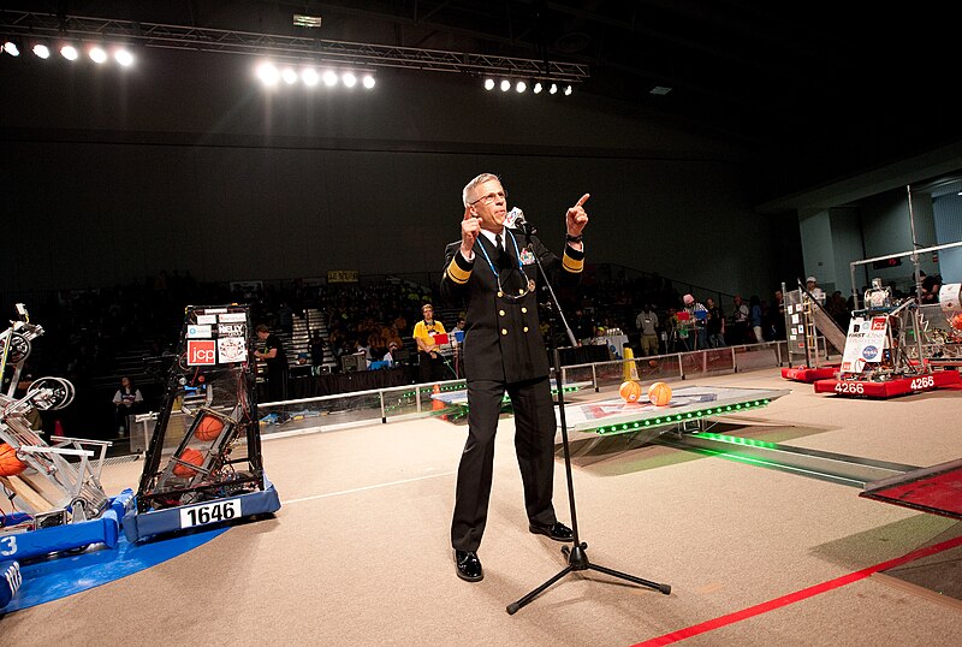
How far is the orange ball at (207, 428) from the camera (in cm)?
375.1
